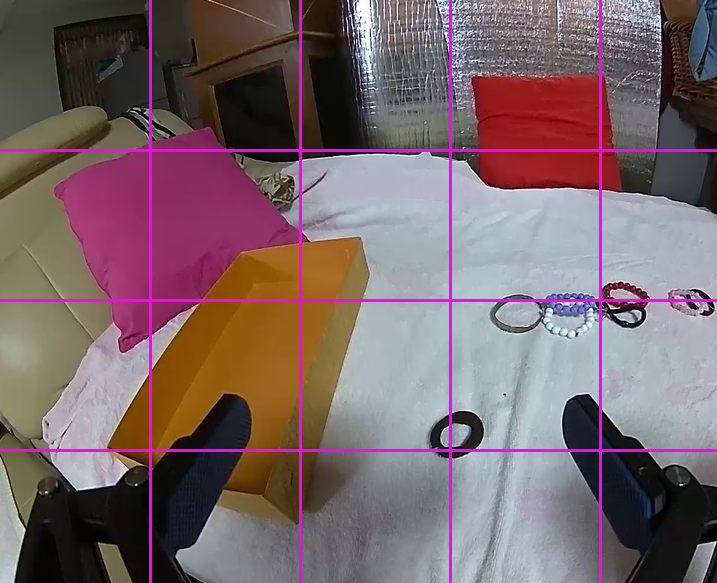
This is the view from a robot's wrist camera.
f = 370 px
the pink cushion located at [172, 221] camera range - 56 centimeters
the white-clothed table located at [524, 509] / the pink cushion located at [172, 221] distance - 63 centimeters
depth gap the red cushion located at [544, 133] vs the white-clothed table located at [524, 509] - 60 centimeters
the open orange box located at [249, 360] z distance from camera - 43 centimeters
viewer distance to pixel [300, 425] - 29 centimeters
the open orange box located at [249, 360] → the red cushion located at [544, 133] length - 89 centimeters
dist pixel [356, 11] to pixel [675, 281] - 114 centimeters
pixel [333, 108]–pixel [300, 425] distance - 106 centimeters
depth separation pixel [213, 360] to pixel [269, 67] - 47 centimeters
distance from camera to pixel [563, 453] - 25 centimeters
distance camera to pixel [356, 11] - 92 centimeters
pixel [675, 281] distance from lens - 39 centimeters
